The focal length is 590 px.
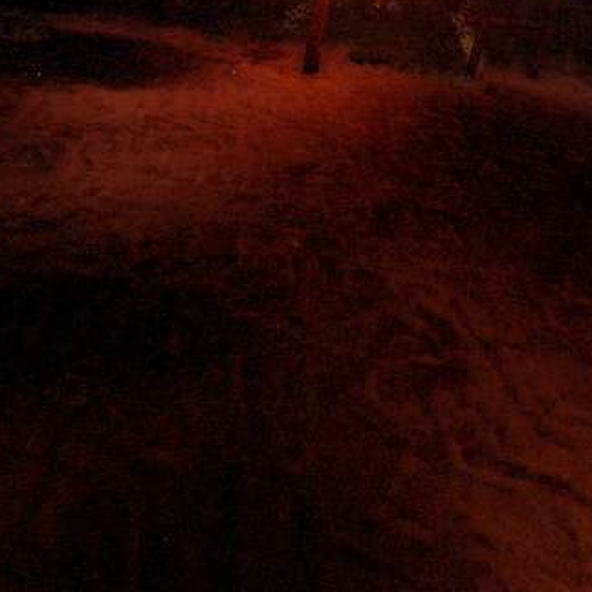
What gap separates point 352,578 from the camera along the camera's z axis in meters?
2.08

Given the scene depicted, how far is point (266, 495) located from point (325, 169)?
10.6ft

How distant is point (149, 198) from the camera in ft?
13.4

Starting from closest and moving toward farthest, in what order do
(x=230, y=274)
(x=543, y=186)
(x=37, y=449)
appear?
(x=37, y=449)
(x=230, y=274)
(x=543, y=186)

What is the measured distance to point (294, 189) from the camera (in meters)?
4.54

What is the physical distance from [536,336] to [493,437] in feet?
3.09

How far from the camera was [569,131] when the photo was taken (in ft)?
22.8

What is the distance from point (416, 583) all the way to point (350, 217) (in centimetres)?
269

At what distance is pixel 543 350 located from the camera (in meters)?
3.24

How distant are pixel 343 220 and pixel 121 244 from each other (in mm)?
1542

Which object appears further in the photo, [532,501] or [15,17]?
[15,17]

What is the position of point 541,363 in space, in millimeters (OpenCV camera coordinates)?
(1334, 356, 3133)

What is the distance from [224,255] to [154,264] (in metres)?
0.42

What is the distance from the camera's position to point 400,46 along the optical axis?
9376mm

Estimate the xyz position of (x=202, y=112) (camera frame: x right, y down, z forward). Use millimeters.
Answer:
(-908, -1823, 5702)

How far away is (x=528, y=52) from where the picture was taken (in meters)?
11.1

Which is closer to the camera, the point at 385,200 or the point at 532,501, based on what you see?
the point at 532,501

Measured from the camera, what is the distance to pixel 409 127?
20.5ft

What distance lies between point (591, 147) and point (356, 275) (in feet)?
15.0

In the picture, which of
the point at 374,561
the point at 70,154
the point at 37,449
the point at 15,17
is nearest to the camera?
the point at 374,561

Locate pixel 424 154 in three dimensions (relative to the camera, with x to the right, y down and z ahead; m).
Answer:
(1.27, -1.40, 5.58)

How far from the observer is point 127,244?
11.7ft

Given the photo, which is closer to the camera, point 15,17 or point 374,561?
point 374,561
